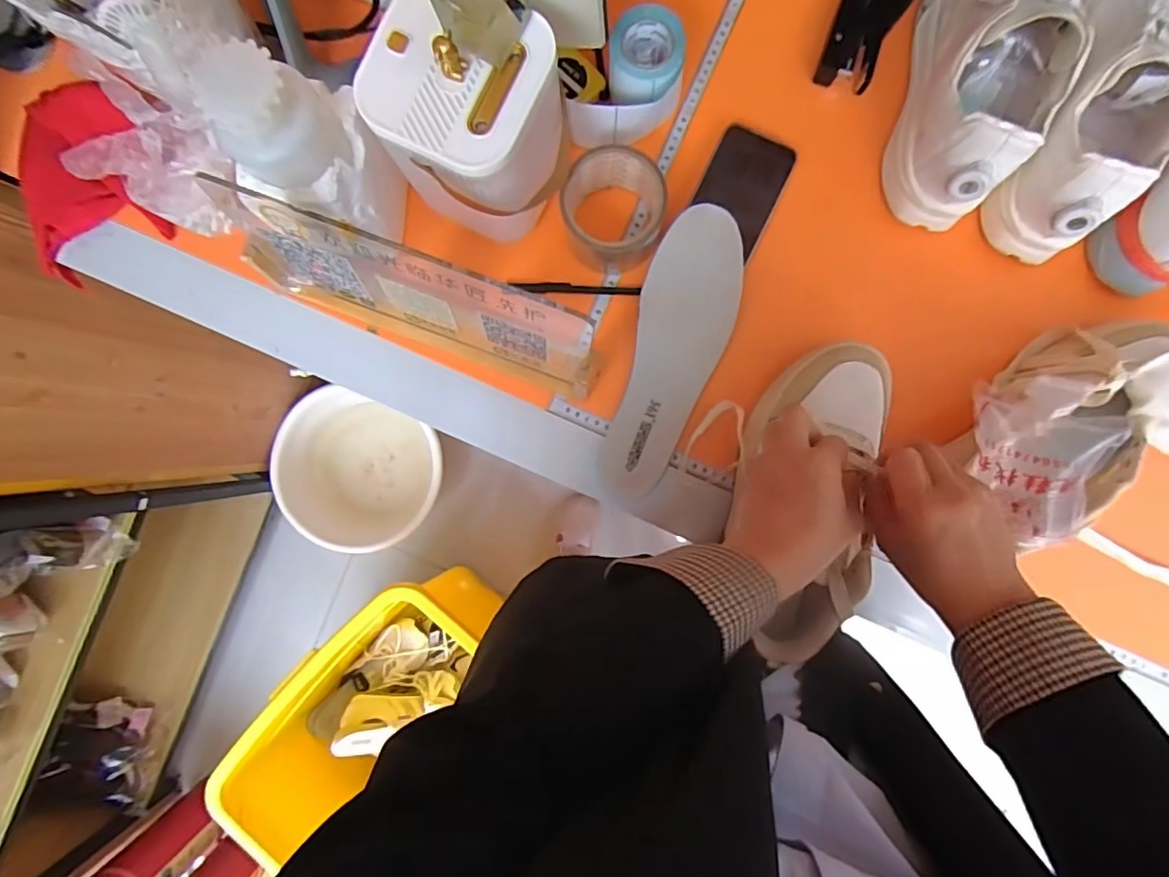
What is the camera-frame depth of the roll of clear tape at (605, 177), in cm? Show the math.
Opposite edges: (617, 146), (618, 272)
Physical span across the view ~ 11.2 cm
Apparent span = sqrt((618 - 617)**2 + (272 - 146)**2) = 126 px
Focal length ~ 560 px
Depth = focal length * physical span / apparent span = 560 * 11.2 / 126 = 49.8 cm
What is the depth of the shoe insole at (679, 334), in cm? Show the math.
Opposite edges: (711, 203), (637, 497)
Physical span across the view ~ 27.5 cm
Apparent span = sqrt((711 - 637)**2 + (497 - 203)**2) = 303 px
Depth = focal length * physical span / apparent span = 560 * 27.5 / 303 = 50.8 cm
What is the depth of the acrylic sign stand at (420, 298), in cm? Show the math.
Opposite edges: (204, 191), (594, 332)
Physical span across the view ~ 33.5 cm
Apparent span = sqrt((594 - 204)**2 + (332 - 191)**2) = 415 px
Depth = focal length * physical span / apparent span = 560 * 33.5 / 415 = 45.2 cm
